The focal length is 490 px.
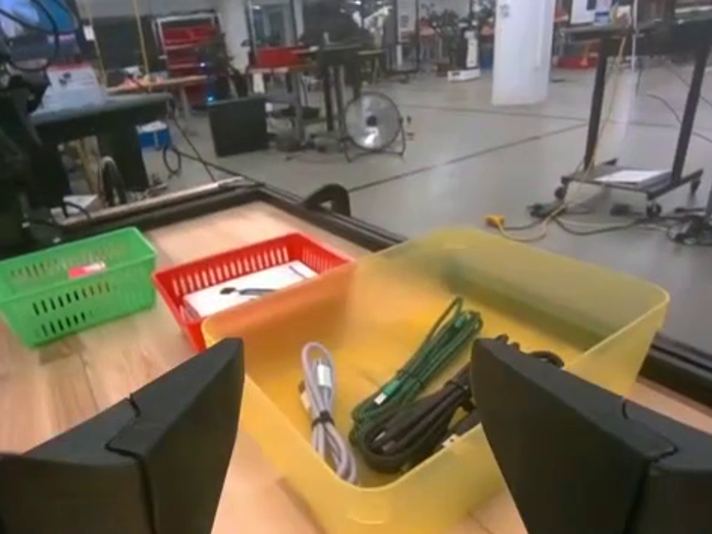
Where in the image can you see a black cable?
[432, 427]

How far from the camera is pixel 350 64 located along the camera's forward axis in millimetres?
4176

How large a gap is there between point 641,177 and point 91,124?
2884 mm

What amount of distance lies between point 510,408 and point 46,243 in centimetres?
68.4

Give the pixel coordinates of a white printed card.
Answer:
(252,291)

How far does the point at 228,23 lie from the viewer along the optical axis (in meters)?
4.065

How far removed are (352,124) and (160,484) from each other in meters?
4.416

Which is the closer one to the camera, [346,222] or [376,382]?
[376,382]

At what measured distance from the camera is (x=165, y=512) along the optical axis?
0.206 feet

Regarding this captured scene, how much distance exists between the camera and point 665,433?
6.8 centimetres

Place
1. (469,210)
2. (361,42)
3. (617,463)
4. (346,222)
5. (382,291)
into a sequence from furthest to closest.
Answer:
(361,42) > (469,210) > (346,222) > (382,291) > (617,463)

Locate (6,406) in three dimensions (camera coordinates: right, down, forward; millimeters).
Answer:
(-270, 108, 353)

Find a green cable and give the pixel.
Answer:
[424, 367]

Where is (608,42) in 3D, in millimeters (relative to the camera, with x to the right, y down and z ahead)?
(1355, -1209, 2760)

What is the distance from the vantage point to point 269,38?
161.52 inches

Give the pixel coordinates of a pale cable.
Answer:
(319,395)

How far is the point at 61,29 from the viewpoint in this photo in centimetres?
94.5

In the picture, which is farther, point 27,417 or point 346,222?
point 346,222

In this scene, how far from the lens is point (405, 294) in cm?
43.6

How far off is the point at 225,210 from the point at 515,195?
2700 millimetres

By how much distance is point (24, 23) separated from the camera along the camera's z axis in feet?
3.014
